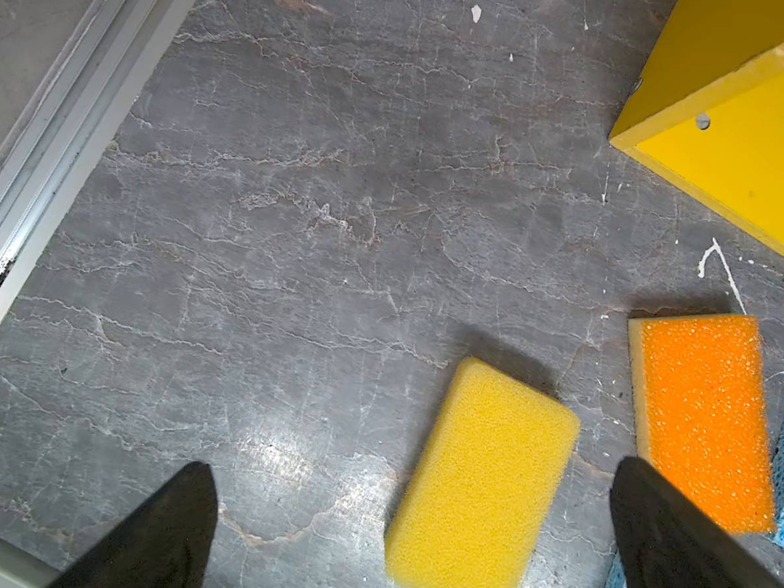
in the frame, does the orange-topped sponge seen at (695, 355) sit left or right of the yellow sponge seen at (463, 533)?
right

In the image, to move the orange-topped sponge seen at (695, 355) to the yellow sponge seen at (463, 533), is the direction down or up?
down

